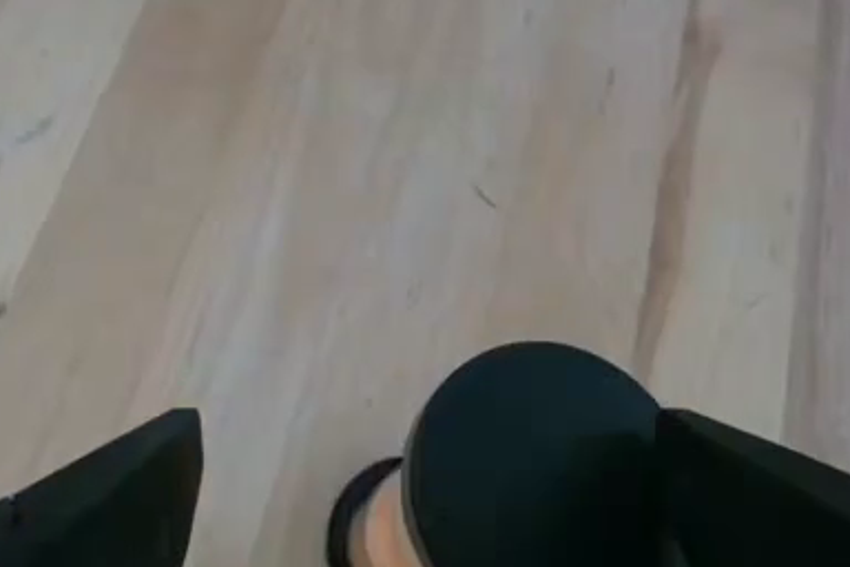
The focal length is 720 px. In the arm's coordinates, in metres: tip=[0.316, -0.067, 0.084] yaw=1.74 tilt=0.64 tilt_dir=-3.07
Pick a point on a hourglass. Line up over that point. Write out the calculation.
Hourglass: at (521, 499)
Where the gripper would land: (426, 434)
Offset right in the image ~ 0.013 m
Offset up in the image ~ -0.009 m
Image right, in the arm's axes = (cos(yaw), sin(yaw)) = (cos(1.74), sin(1.74)) = (-0.168, 0.986)
Image up, in the arm's axes = (-sin(yaw), cos(yaw)) = (-0.986, -0.168)
Move = offset right * image right + offset up * image up = 0.013 * (-0.168, 0.986) + (-0.009) * (-0.986, -0.168) = (0.007, 0.014) m
Target = tip + move = (0.316, -0.067) + (0.007, 0.014) = (0.323, -0.053) m
Length of the move = sqrt(0.007**2 + 0.014**2) = 0.016 m
Lined up before moving (within 0.02 m)? 0.016 < 0.02, so yes
